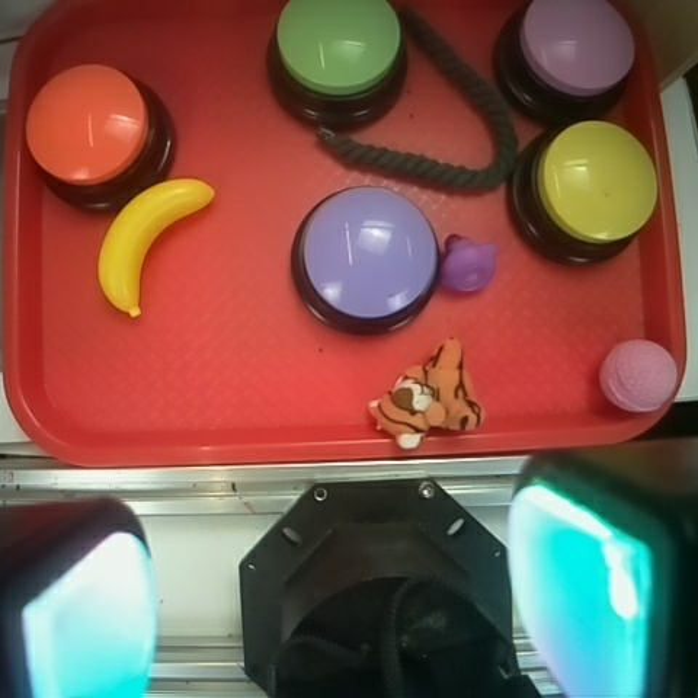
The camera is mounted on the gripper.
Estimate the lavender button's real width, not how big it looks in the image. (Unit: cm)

approx. 8.0cm

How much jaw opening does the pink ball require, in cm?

approx. 4.1cm

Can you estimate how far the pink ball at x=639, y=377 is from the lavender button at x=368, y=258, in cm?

approx. 16.3cm

